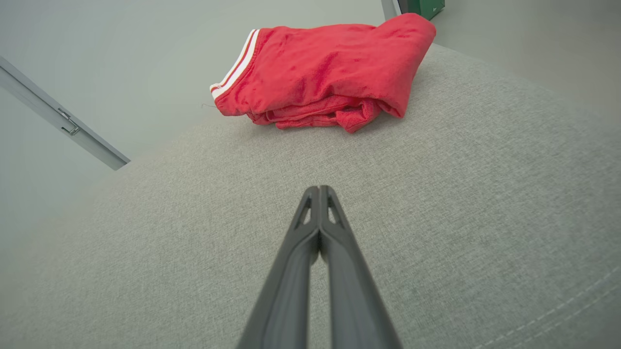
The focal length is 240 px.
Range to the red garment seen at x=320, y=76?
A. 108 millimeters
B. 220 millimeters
B
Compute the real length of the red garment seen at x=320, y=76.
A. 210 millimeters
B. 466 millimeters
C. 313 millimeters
A
